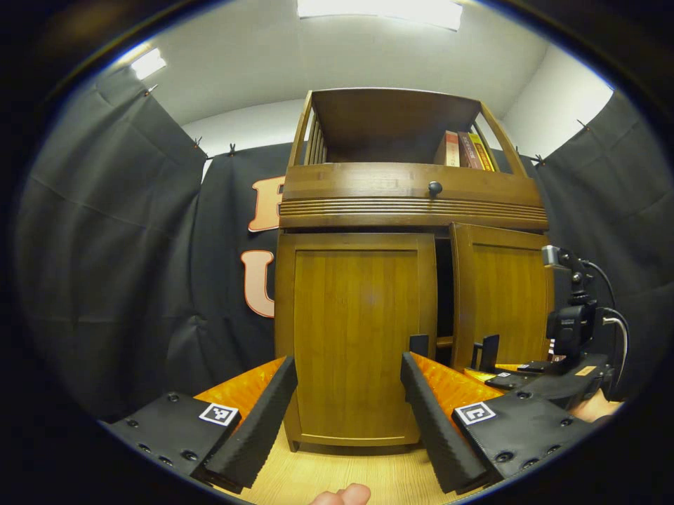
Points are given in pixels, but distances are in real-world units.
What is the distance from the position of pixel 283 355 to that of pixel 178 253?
2.671 ft

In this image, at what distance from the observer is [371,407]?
1.037ft

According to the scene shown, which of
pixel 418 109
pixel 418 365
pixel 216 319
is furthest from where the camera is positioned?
pixel 216 319

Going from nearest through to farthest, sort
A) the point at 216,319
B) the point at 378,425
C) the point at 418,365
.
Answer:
the point at 418,365, the point at 378,425, the point at 216,319

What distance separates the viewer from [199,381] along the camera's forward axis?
0.71 m

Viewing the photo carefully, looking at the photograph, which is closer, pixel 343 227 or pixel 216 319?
pixel 343 227

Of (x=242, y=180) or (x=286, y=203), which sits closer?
(x=286, y=203)

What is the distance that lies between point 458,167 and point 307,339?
18.96 inches

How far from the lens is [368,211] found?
0.39 meters

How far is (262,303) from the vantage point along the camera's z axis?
891 millimetres

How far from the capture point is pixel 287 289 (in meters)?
0.37

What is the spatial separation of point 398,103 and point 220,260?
3.498ft

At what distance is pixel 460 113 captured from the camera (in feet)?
1.85

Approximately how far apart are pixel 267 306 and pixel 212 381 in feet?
1.75

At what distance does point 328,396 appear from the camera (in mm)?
329

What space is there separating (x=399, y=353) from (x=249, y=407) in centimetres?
32.0

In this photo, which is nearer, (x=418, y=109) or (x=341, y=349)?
(x=341, y=349)

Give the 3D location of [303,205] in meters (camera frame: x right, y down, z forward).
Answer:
(-0.062, -0.099, 0.402)

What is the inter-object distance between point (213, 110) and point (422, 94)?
2780mm

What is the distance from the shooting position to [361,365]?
13.31 inches

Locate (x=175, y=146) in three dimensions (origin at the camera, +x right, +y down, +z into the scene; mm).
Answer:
(-832, -616, 797)

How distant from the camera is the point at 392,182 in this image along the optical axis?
1.303ft

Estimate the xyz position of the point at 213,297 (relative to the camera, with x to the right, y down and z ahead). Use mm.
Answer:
(-582, 238, 927)
